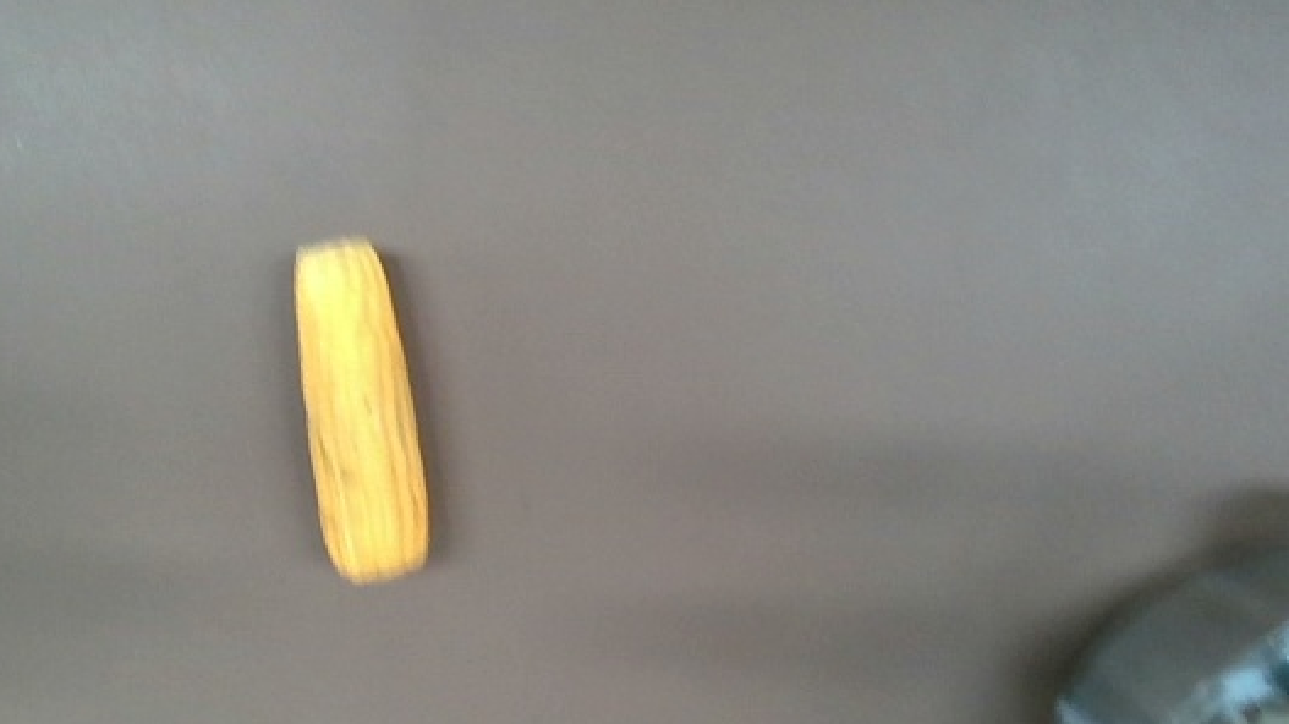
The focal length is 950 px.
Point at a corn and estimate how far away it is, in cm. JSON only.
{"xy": [365, 451], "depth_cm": 43.0}
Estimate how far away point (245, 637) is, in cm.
50.0
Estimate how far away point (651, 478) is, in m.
0.476
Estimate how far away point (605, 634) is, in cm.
49.8
